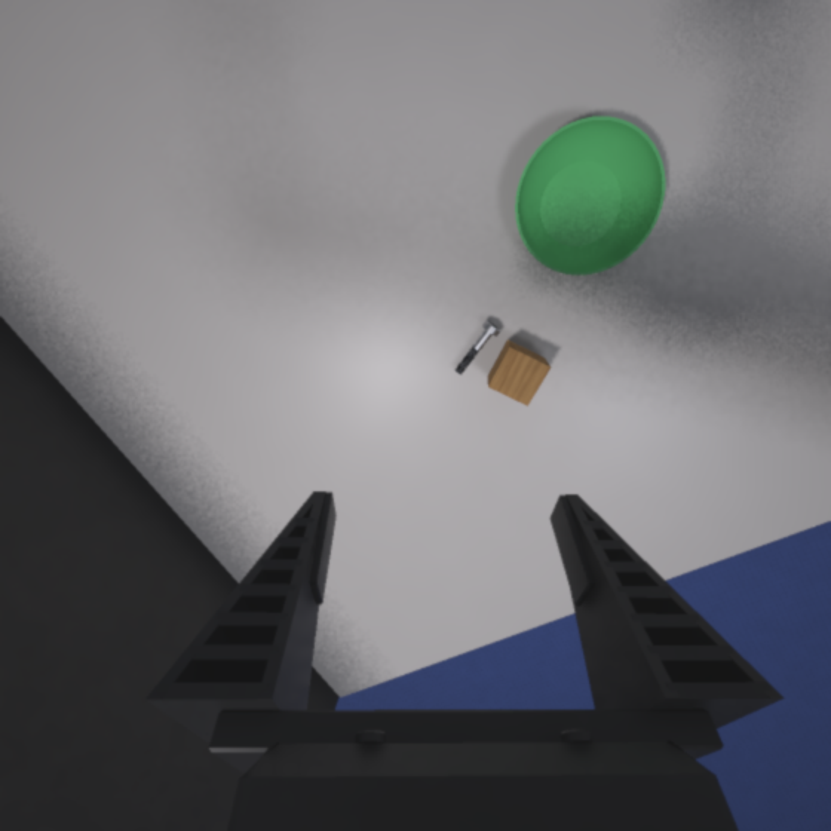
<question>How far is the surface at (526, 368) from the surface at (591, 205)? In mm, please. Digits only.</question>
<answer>125</answer>
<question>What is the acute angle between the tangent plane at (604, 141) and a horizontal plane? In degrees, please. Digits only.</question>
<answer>49</answer>
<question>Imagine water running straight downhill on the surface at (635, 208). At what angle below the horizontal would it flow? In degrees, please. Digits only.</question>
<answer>47</answer>
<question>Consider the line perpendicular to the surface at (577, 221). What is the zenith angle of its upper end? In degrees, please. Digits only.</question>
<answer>0</answer>
